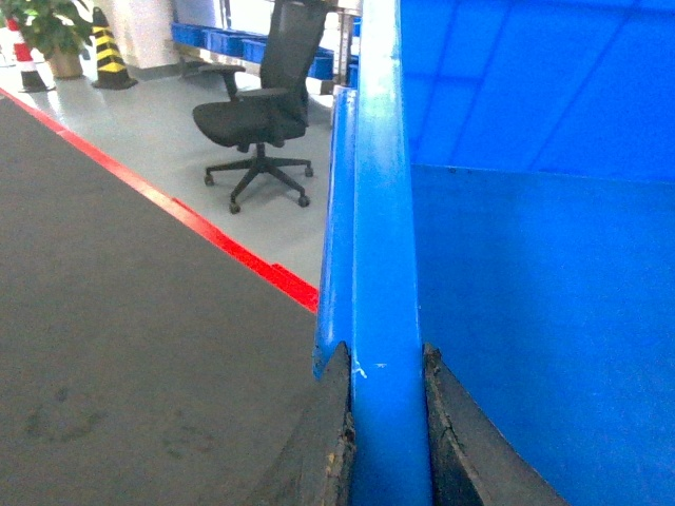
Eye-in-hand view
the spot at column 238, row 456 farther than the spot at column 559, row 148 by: 7.9 cm
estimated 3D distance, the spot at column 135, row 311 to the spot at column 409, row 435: 52.9 cm
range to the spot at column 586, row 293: 28.4 cm
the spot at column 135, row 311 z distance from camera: 53.1 cm
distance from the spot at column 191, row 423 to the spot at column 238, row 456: 6.1 cm
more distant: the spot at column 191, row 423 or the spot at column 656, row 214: The spot at column 191, row 423
